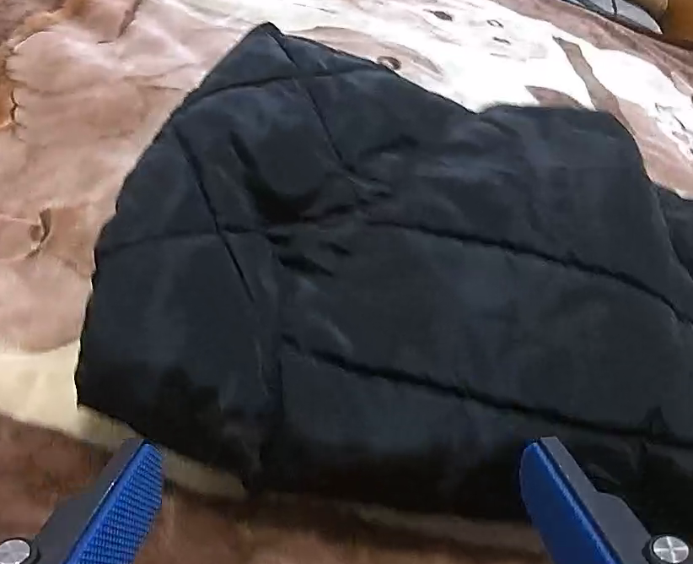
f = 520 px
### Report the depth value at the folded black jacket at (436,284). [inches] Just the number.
10

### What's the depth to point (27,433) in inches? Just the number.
9

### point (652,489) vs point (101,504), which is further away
point (652,489)

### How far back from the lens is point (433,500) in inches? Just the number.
9

